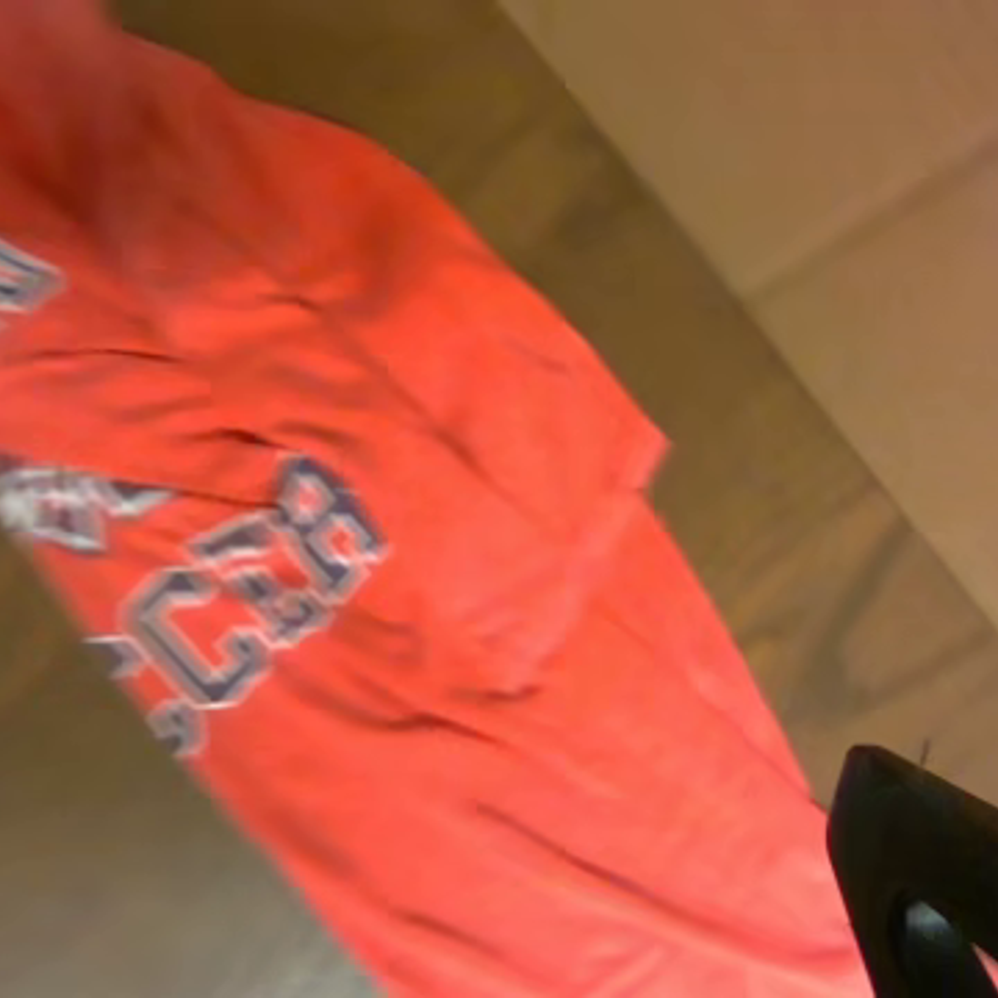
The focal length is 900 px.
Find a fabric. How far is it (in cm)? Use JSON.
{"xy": [76, 259], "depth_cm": 32.3}
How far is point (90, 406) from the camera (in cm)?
31.7
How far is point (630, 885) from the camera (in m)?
0.335
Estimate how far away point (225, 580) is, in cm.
31.9
